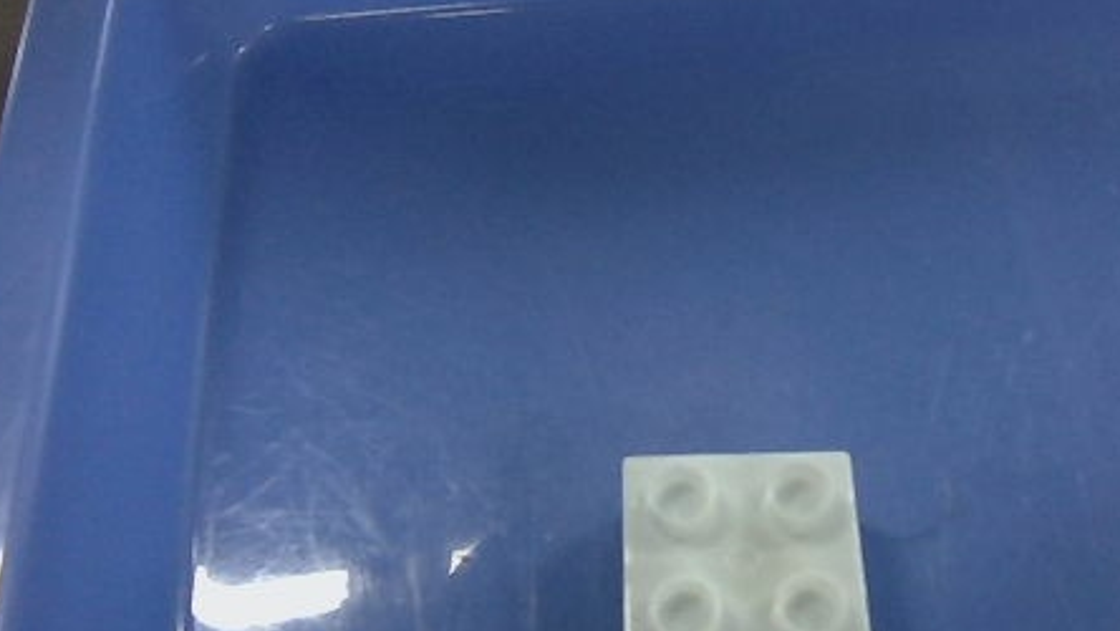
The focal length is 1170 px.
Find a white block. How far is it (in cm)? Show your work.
Location: (745, 586)
Opposite edges: (624, 566), (861, 566)
Size in the image = 861 - 624 = 237 px
Physical size: about 3.2 cm
Depth = focal length * physical size / size in the image = 1170 * 3.2 / 237 = 15.8 cm
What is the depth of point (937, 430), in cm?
18.8
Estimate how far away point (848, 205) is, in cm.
21.1
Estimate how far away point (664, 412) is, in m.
0.191
